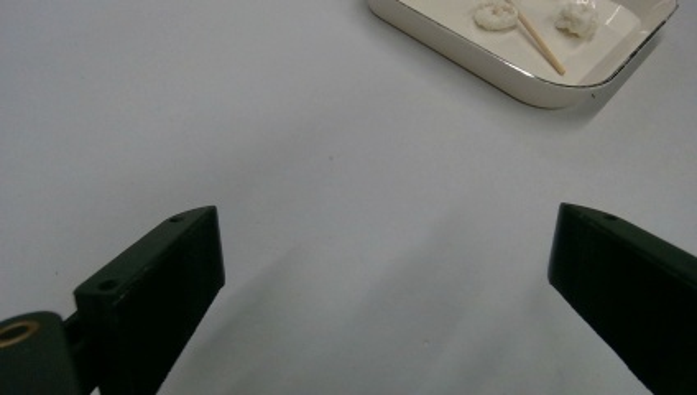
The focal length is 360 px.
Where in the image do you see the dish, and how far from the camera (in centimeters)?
[526, 88], 16.5 centimeters

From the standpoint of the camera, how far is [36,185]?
13.4 centimetres

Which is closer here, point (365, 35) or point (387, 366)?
point (387, 366)

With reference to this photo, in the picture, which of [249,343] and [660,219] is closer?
[249,343]

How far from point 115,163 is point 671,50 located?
30.4cm

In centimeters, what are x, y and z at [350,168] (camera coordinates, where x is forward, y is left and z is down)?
(14.8, -0.1, -1.2)

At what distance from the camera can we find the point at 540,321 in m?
0.12

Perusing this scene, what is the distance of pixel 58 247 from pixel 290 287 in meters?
0.08

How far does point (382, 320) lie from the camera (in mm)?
114

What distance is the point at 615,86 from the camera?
0.19 meters

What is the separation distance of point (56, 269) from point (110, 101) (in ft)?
0.27

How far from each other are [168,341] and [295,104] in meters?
0.12

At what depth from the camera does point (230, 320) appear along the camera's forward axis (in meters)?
0.11

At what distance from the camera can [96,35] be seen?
0.19 metres

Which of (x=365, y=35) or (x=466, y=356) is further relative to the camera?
(x=365, y=35)

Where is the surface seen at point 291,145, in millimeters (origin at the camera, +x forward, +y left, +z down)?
(153, 24, -22)

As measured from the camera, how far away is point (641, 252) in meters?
0.07

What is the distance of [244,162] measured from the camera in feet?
0.48
